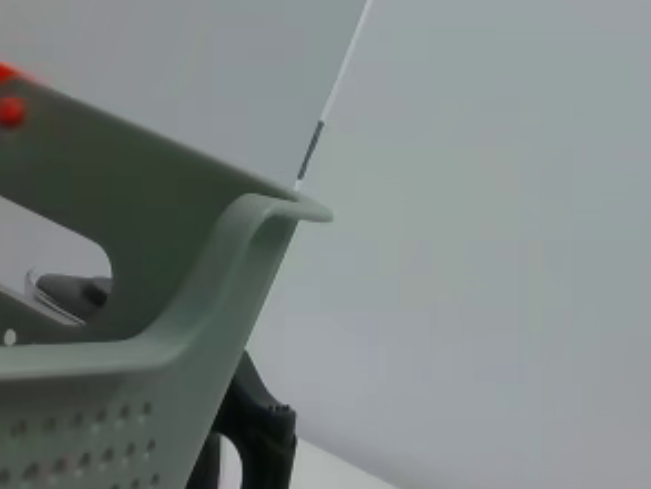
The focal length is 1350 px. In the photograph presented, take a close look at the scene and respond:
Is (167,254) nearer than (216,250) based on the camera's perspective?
No

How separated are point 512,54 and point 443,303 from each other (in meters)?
0.168

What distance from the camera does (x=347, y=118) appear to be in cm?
90.9

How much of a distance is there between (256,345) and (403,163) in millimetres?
161

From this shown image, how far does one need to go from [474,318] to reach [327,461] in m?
0.131

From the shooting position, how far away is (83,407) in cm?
27.8

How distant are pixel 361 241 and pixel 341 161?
56 millimetres

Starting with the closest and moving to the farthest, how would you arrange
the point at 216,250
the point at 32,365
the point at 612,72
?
the point at 32,365
the point at 216,250
the point at 612,72

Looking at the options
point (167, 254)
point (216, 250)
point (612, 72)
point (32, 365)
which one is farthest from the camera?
point (612, 72)

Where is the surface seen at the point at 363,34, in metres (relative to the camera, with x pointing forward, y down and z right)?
(0.906, -0.142, 0.025)

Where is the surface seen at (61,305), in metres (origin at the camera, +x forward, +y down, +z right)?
(0.502, 0.023, -0.097)

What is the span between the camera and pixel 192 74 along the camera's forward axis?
830 mm

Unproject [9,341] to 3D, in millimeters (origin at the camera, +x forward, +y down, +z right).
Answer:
(411, 29, -95)

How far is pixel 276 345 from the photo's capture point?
92.3 centimetres

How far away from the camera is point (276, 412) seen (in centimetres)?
49.1

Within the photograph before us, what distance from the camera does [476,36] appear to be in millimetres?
879

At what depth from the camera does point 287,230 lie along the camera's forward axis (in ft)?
1.089

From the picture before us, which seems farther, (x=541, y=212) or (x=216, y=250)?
(x=541, y=212)

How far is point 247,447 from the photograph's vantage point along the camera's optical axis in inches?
19.23

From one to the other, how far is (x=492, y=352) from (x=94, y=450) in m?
0.601

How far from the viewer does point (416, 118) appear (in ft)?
2.925

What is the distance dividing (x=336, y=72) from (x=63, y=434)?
26.08 inches

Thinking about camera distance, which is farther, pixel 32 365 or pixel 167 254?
pixel 167 254
